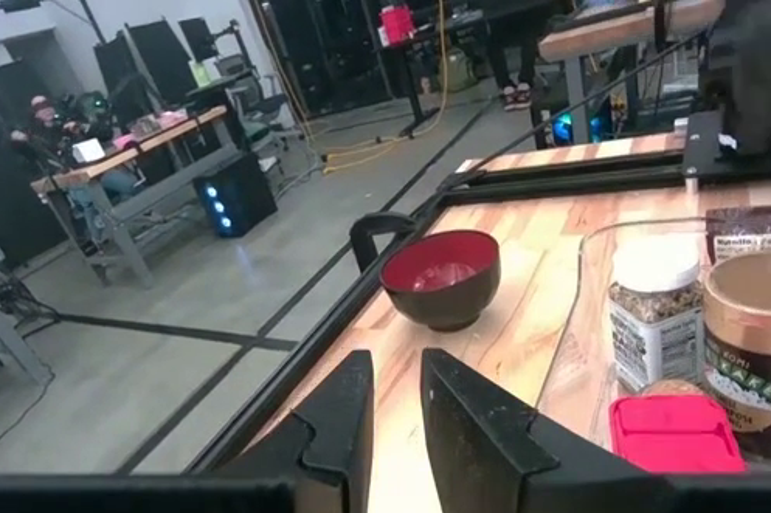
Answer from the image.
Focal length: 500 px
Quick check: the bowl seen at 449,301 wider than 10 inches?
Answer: no
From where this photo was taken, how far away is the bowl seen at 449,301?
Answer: ~432 millimeters
